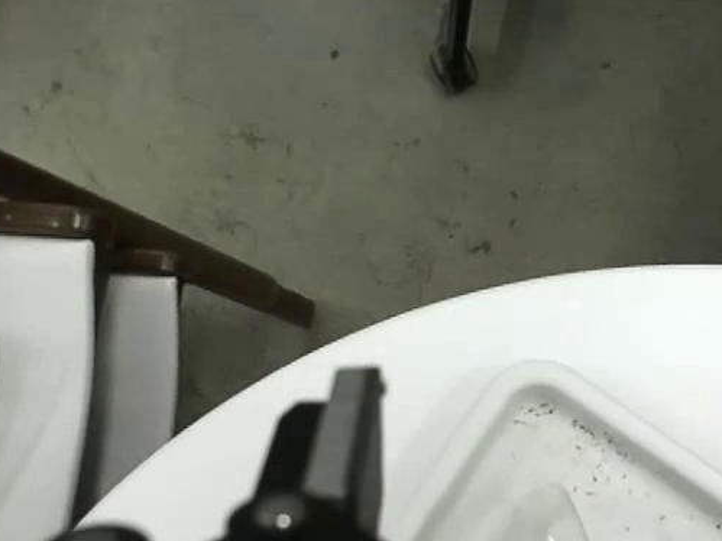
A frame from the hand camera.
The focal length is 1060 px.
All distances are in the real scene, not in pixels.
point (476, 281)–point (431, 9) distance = 0.40m.
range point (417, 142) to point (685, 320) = 0.93m.
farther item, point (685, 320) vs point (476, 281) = Point (476, 281).
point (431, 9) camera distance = 1.49m.
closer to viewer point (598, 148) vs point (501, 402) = Point (501, 402).
